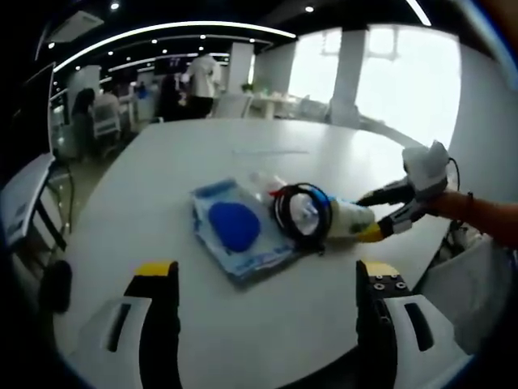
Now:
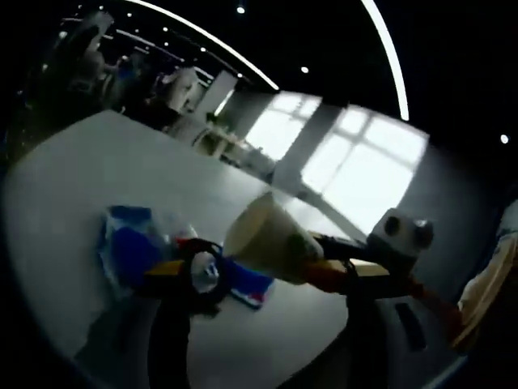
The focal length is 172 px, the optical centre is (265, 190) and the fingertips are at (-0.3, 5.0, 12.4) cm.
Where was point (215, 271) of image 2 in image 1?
[313, 209]
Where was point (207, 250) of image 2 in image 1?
[300, 191]
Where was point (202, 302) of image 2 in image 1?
[308, 244]
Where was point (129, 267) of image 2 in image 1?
[232, 233]
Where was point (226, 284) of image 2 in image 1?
[326, 219]
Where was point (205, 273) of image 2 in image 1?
[304, 215]
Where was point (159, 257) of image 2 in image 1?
[258, 215]
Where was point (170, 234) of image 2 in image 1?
[260, 192]
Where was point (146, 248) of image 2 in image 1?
[243, 212]
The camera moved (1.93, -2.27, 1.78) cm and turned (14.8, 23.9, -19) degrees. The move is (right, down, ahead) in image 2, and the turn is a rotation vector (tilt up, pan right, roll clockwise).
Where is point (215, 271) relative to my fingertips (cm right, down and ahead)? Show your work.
Match in image 1: (313, 209)
Lens distortion: too large to triangulate
Depth by eye ~ 25.5 cm
Right of the camera ~ -8.3 cm
Down from the camera ~ 13.4 cm
Offset = (right, down, depth) - fingertips = (-8.3, 13.4, 25.5) - (-0.3, 5.0, 12.4) = (-8.0, 8.4, 13.1) cm
Between the fingers? no
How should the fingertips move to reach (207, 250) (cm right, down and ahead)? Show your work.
Match in image 1: (300, 191)
Lens distortion: too large to triangulate
Depth by eye ~ 25.3 cm
Right of the camera ~ -9.3 cm
Down from the camera ~ 9.5 cm
Offset = (right, down, depth) - fingertips = (-9.3, 9.5, 25.3) - (-0.3, 5.0, 12.4) = (-9.0, 4.5, 12.9) cm
Between the fingers? no
